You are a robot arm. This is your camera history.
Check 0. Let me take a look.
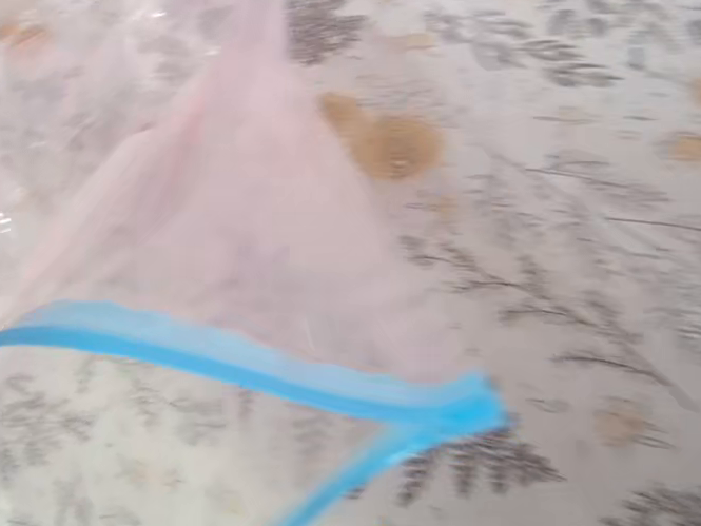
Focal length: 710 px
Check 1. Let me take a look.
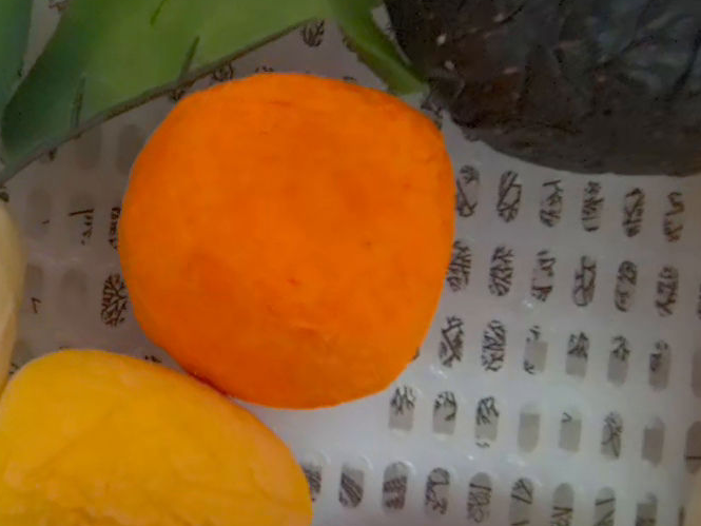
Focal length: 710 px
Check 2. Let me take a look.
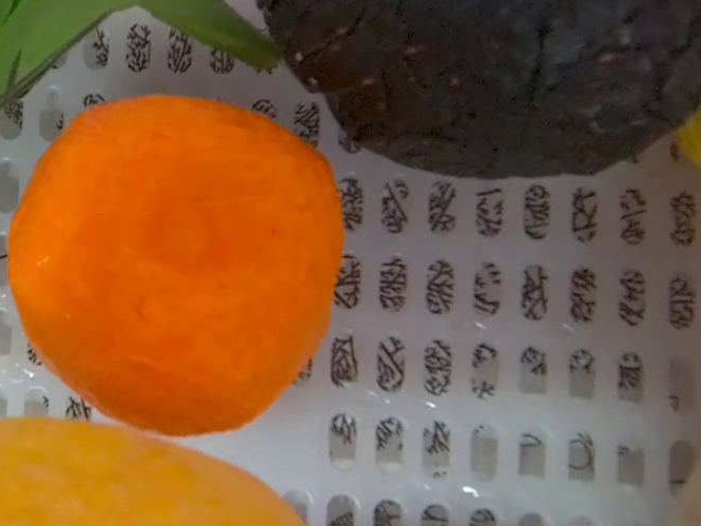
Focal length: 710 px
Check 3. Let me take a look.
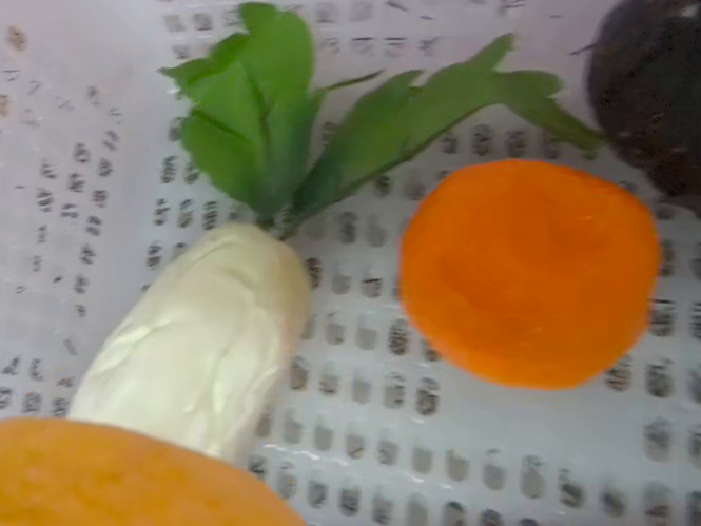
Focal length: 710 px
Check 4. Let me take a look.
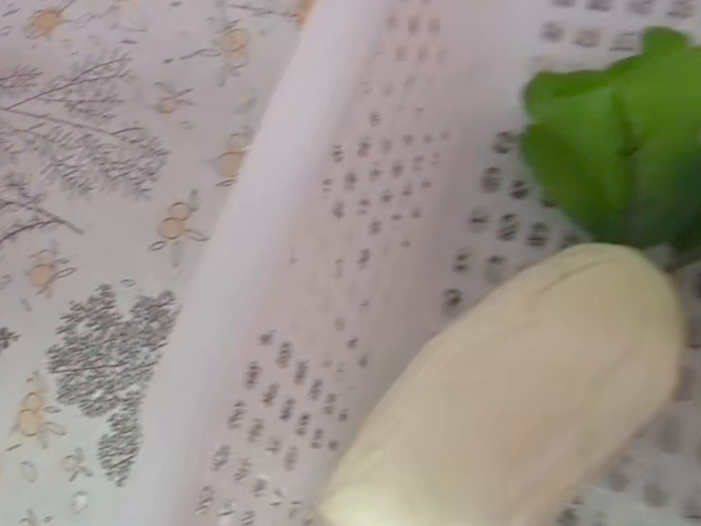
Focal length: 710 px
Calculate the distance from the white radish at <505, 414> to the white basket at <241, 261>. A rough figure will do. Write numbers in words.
Nine centimetres
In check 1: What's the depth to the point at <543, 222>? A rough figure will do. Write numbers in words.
Nineteen centimetres
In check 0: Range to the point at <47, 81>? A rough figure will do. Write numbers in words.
Forty-five centimetres
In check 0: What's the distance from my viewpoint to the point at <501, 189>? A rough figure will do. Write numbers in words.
Thirty-seven centimetres
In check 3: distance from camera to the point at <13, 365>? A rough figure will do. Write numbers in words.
Twenty-one centimetres
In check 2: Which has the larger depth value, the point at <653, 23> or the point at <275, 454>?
The point at <275, 454>
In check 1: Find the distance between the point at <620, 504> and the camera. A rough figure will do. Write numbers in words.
Twenty centimetres
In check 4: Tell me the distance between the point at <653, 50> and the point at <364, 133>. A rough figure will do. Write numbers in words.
Twelve centimetres
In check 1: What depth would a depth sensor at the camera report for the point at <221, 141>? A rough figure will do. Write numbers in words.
Twelve centimetres
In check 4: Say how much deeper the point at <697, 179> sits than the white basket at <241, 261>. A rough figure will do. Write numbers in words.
Nine centimetres
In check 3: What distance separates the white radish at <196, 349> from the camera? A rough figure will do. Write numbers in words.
Twenty centimetres
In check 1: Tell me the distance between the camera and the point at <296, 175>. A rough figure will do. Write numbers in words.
Twelve centimetres
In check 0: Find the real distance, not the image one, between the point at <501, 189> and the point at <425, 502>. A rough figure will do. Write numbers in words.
Fifteen centimetres
